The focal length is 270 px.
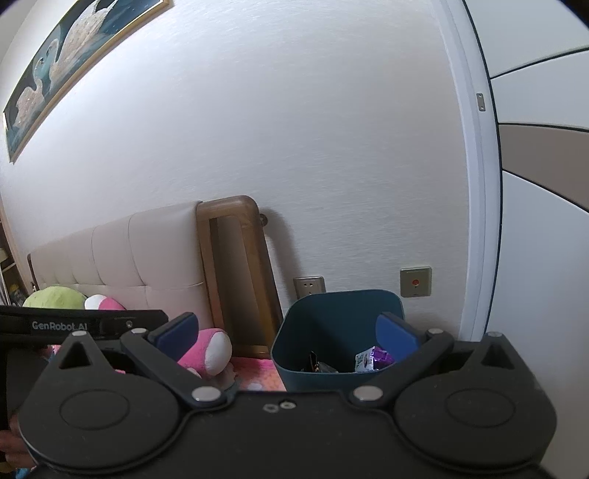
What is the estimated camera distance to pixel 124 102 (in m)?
0.707

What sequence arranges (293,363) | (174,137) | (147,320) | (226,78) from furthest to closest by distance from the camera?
(174,137), (226,78), (293,363), (147,320)

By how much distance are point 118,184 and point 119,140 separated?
16.4 cm

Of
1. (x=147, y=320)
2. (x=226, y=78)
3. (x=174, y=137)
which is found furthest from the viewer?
(x=174, y=137)

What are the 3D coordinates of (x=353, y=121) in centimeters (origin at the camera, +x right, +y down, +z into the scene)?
(14.8, -29.5, 56.0)

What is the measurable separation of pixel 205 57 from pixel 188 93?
0.387ft

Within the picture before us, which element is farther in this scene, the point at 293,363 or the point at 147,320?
the point at 293,363

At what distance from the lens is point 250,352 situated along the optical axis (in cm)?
74.9

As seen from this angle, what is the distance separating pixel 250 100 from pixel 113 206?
66.2 cm

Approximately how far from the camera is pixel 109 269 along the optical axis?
82.5cm

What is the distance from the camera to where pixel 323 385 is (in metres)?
0.373

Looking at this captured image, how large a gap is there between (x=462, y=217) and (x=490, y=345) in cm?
60.7

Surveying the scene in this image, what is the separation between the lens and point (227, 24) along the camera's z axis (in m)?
0.537

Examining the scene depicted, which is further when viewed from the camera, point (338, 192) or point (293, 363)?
point (338, 192)

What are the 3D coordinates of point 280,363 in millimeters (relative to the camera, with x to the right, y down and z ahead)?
(-15, 197, 447)

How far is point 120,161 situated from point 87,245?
14.44 inches

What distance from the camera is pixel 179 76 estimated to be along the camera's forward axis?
628 mm

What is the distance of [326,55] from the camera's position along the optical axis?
0.515 meters

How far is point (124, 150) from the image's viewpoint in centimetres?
77.0

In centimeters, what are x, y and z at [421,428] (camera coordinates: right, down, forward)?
(2.7, 3.6, 4.2)

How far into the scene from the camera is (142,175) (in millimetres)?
781

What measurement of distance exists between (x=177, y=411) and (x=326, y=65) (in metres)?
0.678
